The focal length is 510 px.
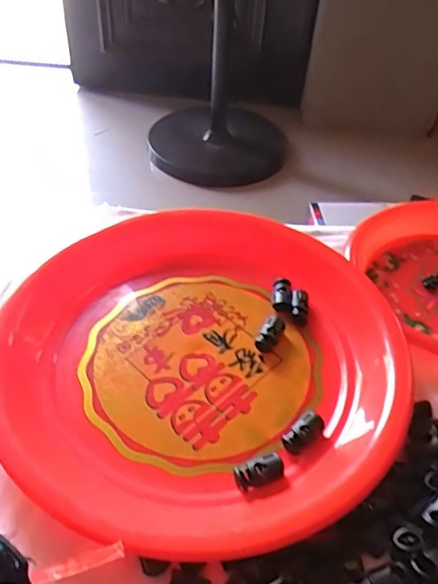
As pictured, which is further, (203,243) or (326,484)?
(203,243)

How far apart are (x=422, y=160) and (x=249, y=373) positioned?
1417 millimetres

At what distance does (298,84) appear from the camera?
5.343 ft

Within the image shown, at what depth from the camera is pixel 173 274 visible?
15.59 inches

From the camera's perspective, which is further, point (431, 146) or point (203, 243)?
point (431, 146)

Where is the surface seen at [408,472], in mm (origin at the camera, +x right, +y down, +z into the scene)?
(106, 101, 286)

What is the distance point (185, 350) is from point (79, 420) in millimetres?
81

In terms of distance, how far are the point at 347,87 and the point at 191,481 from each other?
55.36 inches

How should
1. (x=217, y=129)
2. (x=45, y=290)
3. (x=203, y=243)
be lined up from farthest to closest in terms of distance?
(x=217, y=129), (x=203, y=243), (x=45, y=290)

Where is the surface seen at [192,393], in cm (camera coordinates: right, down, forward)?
(-1.7, 6.4, 32.0)

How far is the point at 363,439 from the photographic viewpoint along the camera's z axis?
28.6cm

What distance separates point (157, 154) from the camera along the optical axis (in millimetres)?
1384

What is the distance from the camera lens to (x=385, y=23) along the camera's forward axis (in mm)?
1345

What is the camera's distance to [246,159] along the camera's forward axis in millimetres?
1519

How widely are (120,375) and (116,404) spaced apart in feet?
0.069

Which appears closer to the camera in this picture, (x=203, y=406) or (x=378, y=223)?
(x=203, y=406)

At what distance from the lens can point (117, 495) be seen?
266mm

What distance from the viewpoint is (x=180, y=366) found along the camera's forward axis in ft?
1.092

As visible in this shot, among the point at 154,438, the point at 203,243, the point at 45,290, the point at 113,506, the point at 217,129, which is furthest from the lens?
the point at 217,129

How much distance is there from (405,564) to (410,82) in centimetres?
144.9

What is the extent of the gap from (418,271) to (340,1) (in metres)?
1.174

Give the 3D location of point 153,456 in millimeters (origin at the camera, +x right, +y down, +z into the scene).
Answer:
(-38, 95, 293)

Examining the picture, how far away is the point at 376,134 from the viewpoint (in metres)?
1.511
